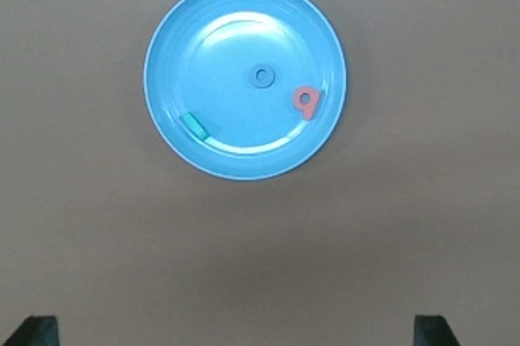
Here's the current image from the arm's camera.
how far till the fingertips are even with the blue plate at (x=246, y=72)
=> 44.5cm.
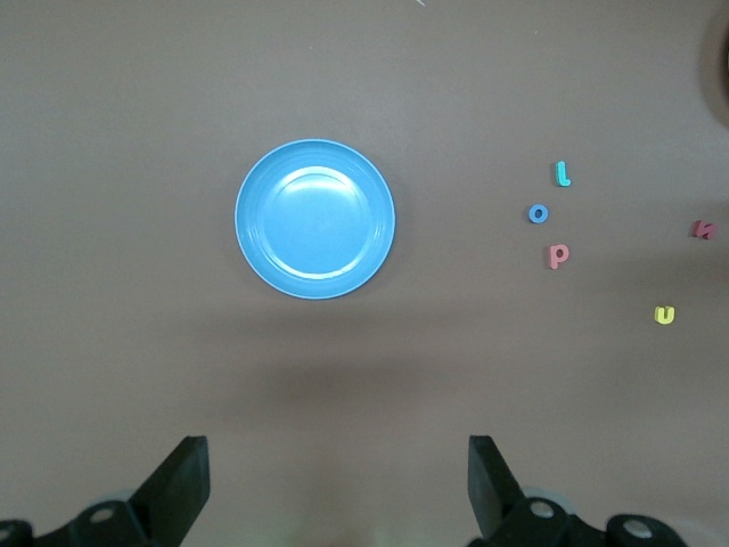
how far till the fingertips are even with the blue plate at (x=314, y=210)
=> 40.8cm.
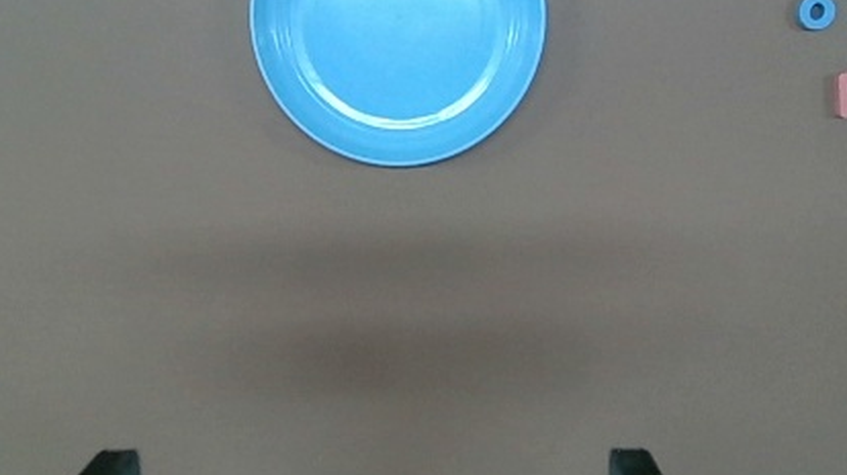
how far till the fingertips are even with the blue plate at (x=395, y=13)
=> 39.4cm.
